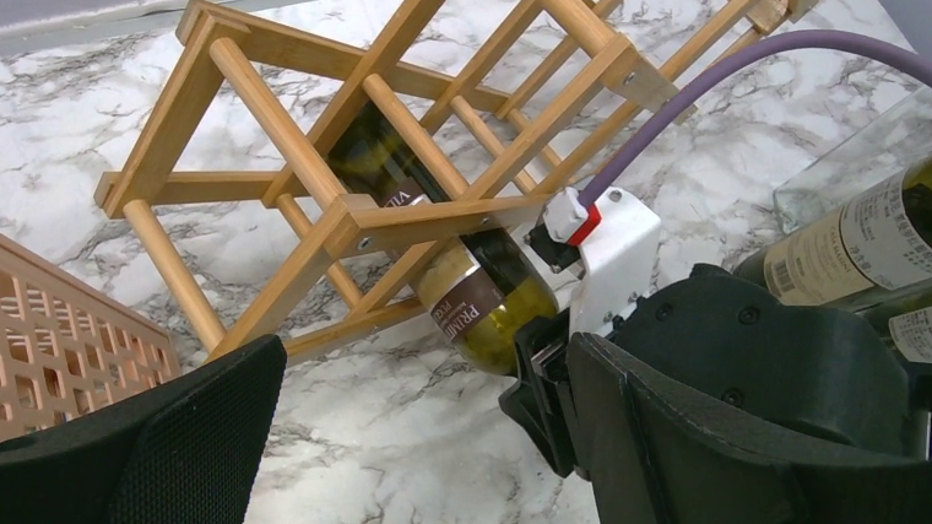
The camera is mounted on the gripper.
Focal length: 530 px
Q: how far do the fingers have to go forward to get to the wooden wine rack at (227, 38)
Options: 7.6 cm | 14.9 cm
A: 14.9 cm
Q: how far do the fingers have to go forward to get to the bottle at (884, 243)
Options: 13.9 cm | 6.7 cm
A: 13.9 cm
Q: how far do the fingers have to go forward to get to the label at (473, 298)
Options: 17.0 cm | 10.1 cm
A: 10.1 cm
Q: can u tell if the label at (473, 298) is left or right of gripper
Options: right | left
A: right
Q: Is the wooden wine rack positioned to the left or right of the gripper in this frame?
Options: right | left
A: left
Q: How much do the fingers need to go left or right to get in line with the bottle at (884, 243)?
Options: right by 27.4 cm | left by 27.4 cm
A: right by 27.4 cm
